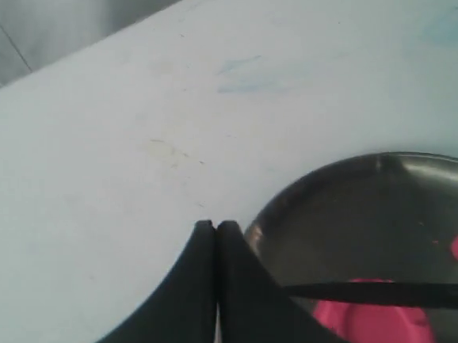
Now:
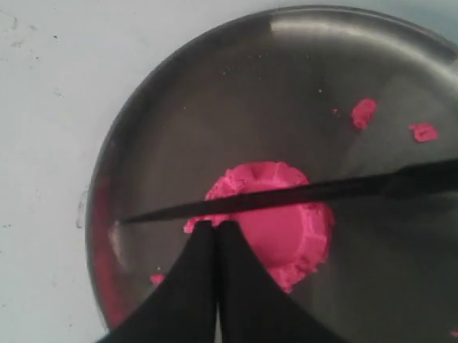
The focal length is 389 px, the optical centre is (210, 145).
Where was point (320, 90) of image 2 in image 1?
[422, 223]
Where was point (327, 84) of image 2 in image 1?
[427, 218]
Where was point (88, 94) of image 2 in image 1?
[223, 207]
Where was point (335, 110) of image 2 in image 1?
[435, 242]
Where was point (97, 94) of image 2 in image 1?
[231, 208]
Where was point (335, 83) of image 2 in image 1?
[435, 218]
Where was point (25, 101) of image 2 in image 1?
[176, 208]
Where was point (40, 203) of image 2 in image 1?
hidden
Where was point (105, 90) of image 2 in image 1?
[237, 205]
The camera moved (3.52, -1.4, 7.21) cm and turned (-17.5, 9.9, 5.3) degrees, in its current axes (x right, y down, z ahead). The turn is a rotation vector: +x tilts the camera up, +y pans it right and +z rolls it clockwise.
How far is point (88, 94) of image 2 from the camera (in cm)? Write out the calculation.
In image 1: (223, 207)
Lens distortion: small
Corrected for the turn = (223, 207) rotated by (17.5, -9.9, -5.3) degrees = (155, 89)
Parallax in x = 155 - 88 = 67 px
Pixels from centre = 155 - 210 = -55 px
Depth = (focal length * move right - pixels from centre * move ahead) / parallax = (389 * 3.52 - (-55) * 7.21) / 67 = (1369.28 - (-396.55)) / 67 = 1765.83 / 67 = 26.4 cm
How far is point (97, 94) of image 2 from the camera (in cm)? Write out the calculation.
In image 1: (231, 208)
Lens distortion: small
Corrected for the turn = (231, 208) rotated by (17.5, -9.9, -5.3) degrees = (163, 89)
Parallax in x = 163 - 97 = 66 px
Pixels from centre = 163 - 210 = -47 px
Depth = (focal length * move right - pixels from centre * move ahead) / parallax = (389 * 3.52 - (-47) * 7.21) / 66 = (1369.28 - (-338.87)) / 66 = 1708.15 / 66 = 25.9 cm
